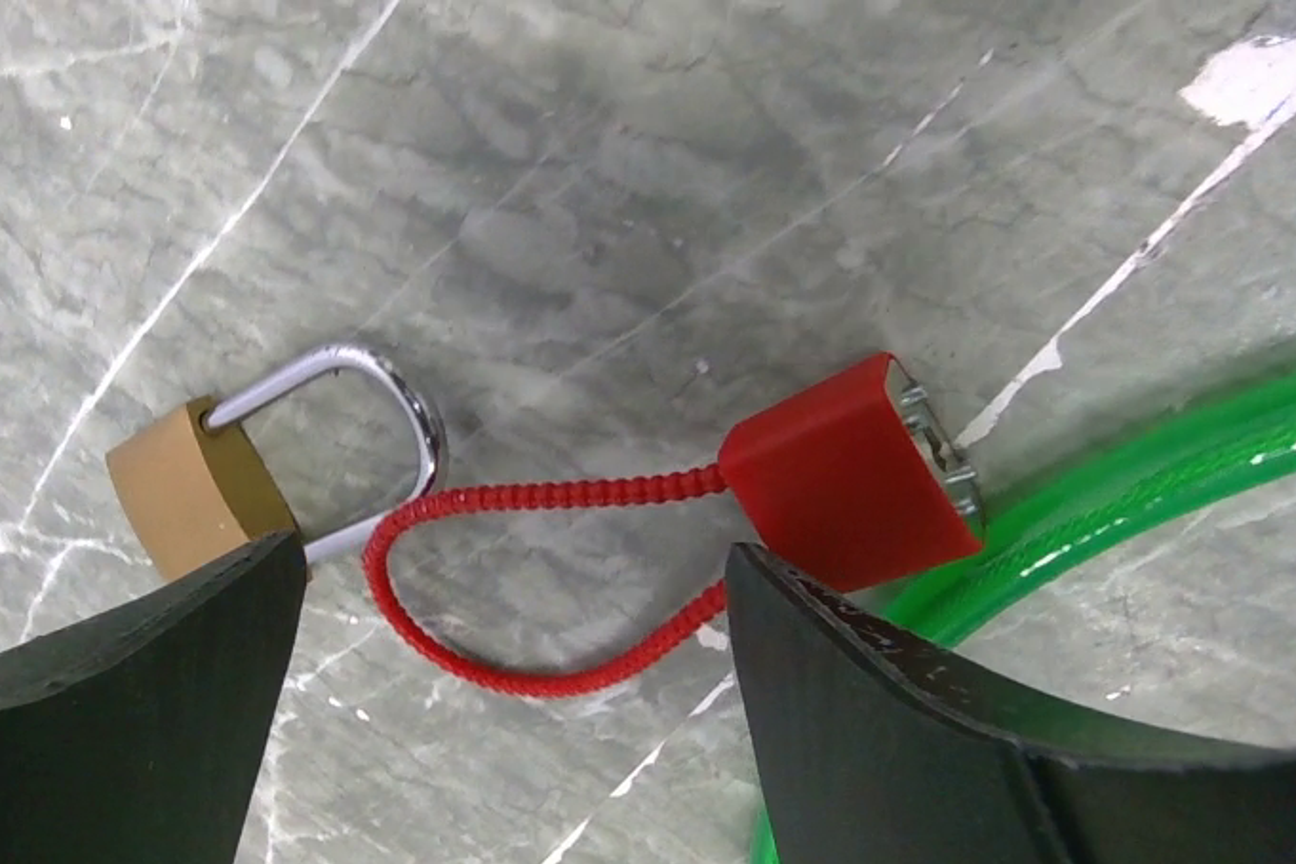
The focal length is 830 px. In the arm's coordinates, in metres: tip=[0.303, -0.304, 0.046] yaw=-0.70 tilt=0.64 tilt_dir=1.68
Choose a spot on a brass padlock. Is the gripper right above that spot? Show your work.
Brass padlock: at (196, 490)
Where the gripper would land: (581, 497)
Error right in the image ≈ -0.107 m
Error up in the image ≈ -0.021 m
Image right, in the arm's axes = (cos(yaw), sin(yaw)) = (cos(-0.70), sin(-0.70)) = (0.765, -0.644)
Image up, in the arm's axes = (-sin(yaw), cos(yaw)) = (0.644, 0.765)
Move = error right × image right + error up × image up = -0.107 × (0.765, -0.644) + (-0.021) × (0.644, 0.765) = (-0.095, 0.053) m
Target = tip + move = (0.303, -0.304) + (-0.095, 0.053) = (0.208, -0.251) m
Length of the move = √((-0.095)² + 0.053²) = 0.109 m
Lined up (within 0.02 m)? 0.109 ≥ 0.02, so no
